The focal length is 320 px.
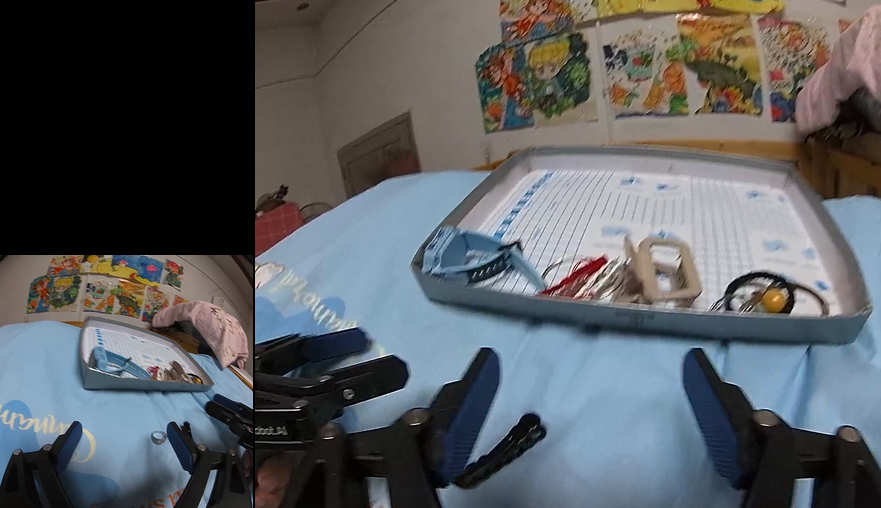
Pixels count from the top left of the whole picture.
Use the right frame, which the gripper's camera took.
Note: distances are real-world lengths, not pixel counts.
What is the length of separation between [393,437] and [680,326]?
162 mm

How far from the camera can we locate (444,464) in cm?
6.0

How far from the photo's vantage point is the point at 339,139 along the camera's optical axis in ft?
5.709

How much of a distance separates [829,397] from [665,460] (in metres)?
0.088

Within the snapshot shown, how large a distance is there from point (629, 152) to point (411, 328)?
0.312 metres

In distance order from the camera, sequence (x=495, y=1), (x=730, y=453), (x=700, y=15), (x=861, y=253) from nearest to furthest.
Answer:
(x=730, y=453) → (x=861, y=253) → (x=700, y=15) → (x=495, y=1)

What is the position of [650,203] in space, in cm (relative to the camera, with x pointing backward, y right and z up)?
(-32.0, 8.4, 5.2)

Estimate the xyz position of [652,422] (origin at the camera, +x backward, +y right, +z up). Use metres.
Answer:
(-0.140, 0.041, -0.084)

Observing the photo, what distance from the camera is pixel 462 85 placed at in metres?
1.224

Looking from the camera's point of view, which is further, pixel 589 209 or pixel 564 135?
pixel 564 135

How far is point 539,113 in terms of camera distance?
45.22 inches

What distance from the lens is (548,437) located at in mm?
142

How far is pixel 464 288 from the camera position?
0.737ft

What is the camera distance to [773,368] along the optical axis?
14.9 cm

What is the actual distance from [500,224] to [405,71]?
1557 mm

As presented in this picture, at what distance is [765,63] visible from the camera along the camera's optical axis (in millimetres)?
754

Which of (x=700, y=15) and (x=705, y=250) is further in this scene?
(x=700, y=15)

